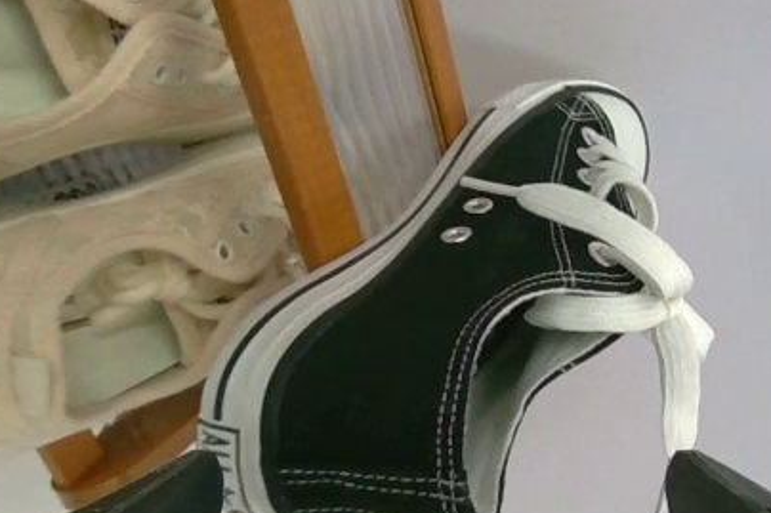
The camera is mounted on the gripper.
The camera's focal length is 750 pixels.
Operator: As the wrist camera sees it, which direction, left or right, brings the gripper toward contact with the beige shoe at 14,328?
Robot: left
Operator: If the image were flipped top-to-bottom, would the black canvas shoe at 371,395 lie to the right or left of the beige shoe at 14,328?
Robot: right
